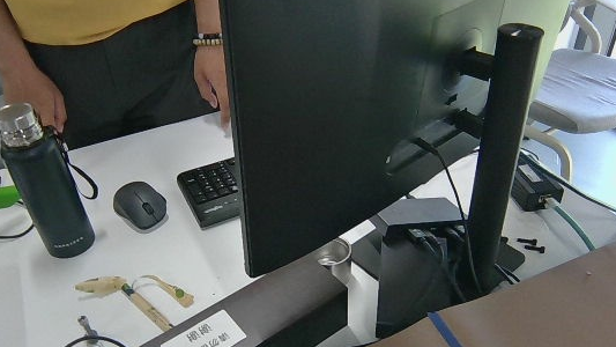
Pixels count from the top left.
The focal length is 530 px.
I'm wondering whether the bottle at (31, 152) is less wide than 3 centimeters.
A) Yes B) No
B)
How far away from the viewer does the bottle at (31, 152) sit?
A) 45.9 centimeters B) 67.6 centimeters
B)
Longest side of the bottle at (31, 152) — how long?
A) 43.1 centimeters B) 81.4 centimeters C) 153.6 centimeters D) 22.8 centimeters
D)
